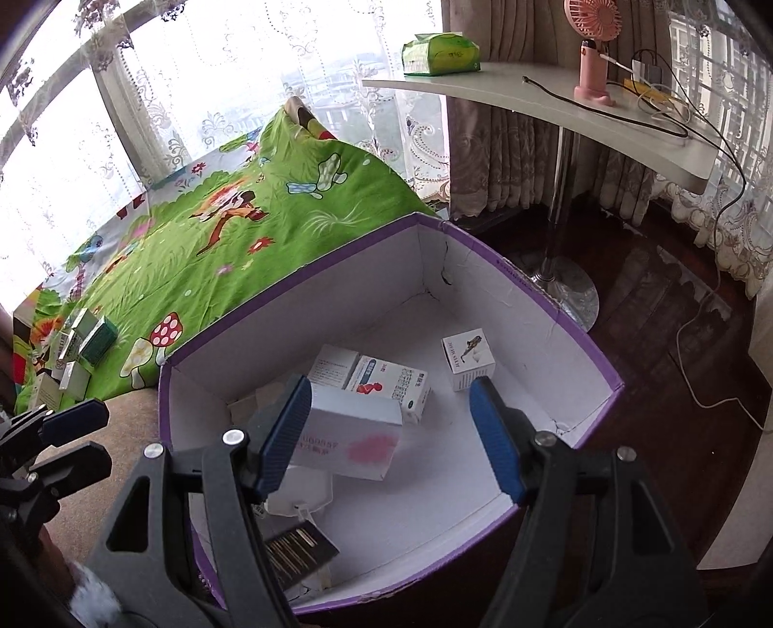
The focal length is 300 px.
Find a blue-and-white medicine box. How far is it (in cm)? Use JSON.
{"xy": [391, 382], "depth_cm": 25.5}
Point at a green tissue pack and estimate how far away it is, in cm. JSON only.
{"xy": [440, 53], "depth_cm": 39.9}
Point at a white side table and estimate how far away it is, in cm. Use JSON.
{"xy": [555, 106], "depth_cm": 24.6}
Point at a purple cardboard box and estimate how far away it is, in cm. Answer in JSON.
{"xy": [300, 285], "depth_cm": 26.5}
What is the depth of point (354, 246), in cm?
27.1
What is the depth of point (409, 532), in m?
0.198
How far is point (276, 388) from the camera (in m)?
0.285
